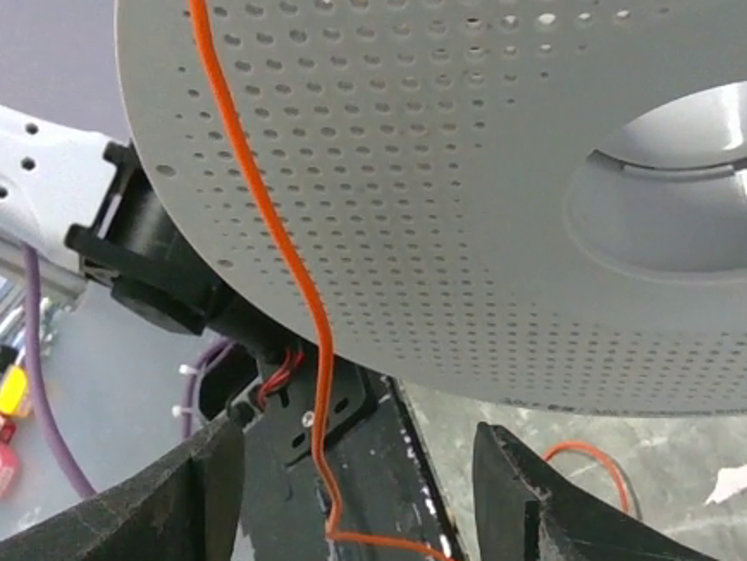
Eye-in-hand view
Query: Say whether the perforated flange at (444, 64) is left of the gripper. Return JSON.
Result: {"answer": false}
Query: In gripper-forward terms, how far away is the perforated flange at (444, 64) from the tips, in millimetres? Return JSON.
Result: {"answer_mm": 12}
